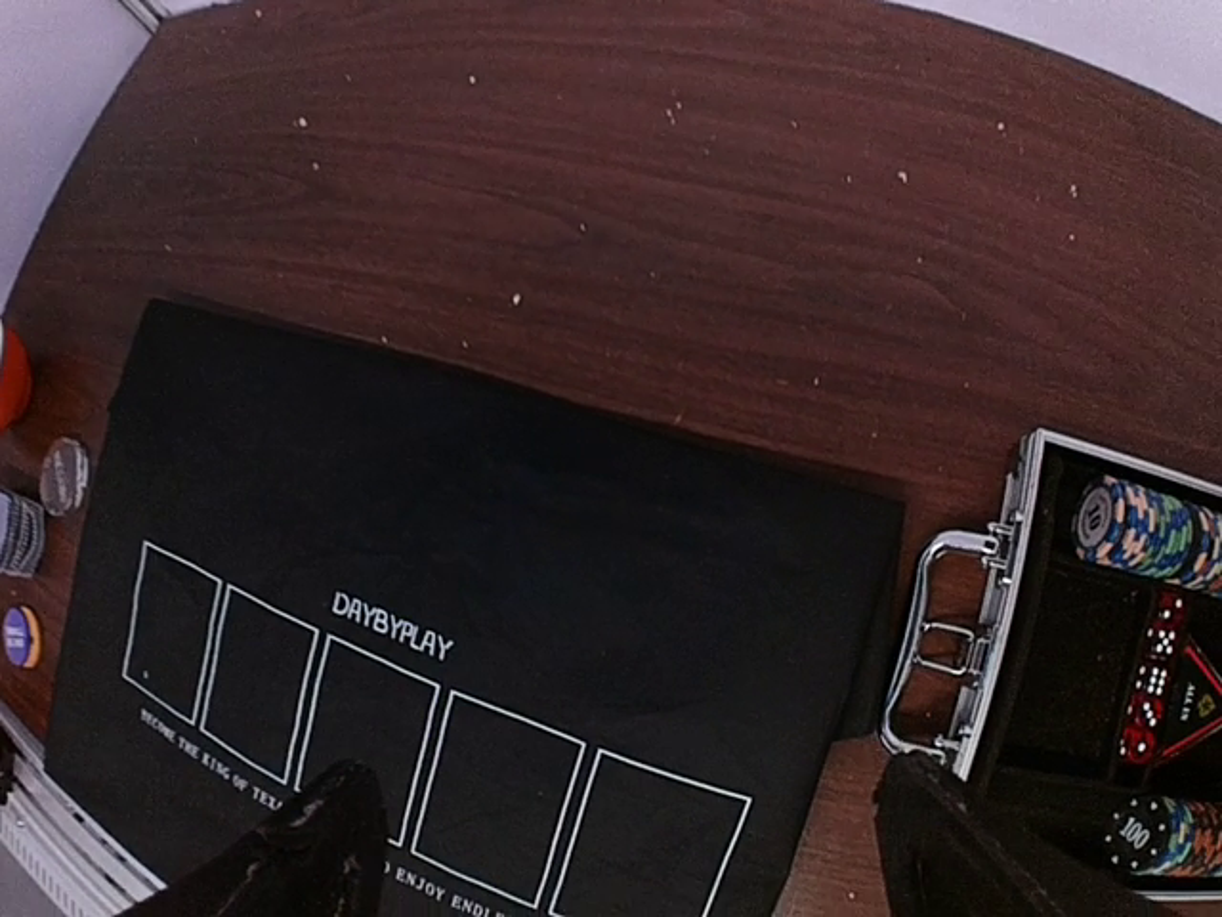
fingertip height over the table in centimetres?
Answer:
19.7 centimeters
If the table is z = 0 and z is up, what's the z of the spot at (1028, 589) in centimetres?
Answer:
3.8 centimeters
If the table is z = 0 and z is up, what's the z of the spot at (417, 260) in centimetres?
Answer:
0.0 centimeters
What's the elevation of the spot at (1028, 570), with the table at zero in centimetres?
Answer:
3.7 centimeters
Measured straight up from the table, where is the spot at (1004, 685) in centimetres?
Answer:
3.7 centimeters
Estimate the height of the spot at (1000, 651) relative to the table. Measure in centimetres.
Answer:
3.2 centimeters
